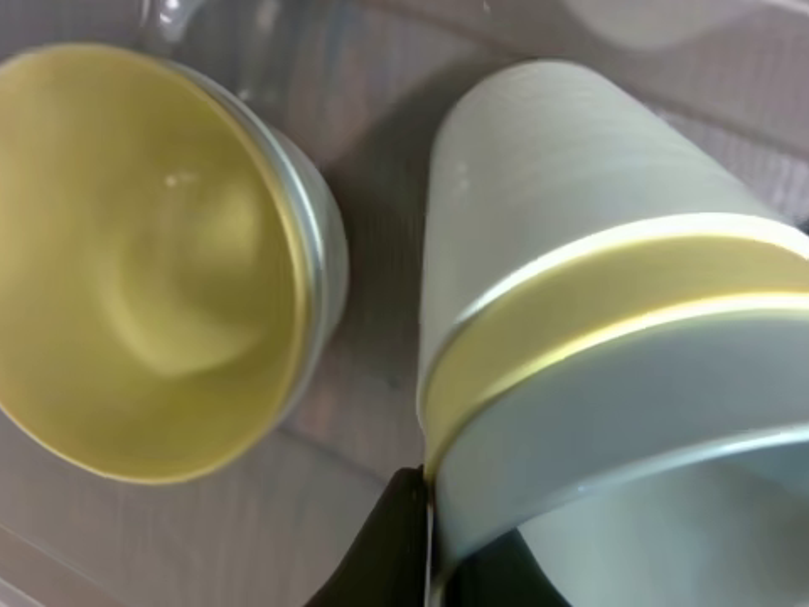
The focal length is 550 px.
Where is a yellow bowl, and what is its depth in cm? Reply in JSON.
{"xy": [117, 245], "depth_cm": 19.6}
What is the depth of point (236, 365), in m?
0.200
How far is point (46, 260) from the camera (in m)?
0.179
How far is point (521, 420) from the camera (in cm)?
8.1
